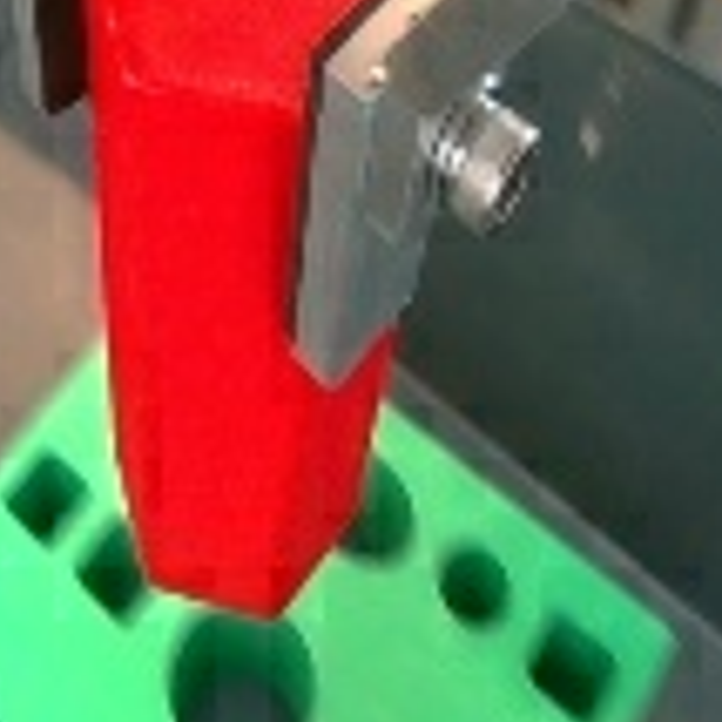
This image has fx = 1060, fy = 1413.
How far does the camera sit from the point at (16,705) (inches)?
13.9 inches.

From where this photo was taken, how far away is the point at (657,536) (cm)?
46.0 centimeters.

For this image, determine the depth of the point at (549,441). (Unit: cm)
47.4 centimeters.

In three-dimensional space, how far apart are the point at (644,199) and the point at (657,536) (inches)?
4.6 inches.

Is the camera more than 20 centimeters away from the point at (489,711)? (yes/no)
Yes.

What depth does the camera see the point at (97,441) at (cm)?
40.8 centimeters.

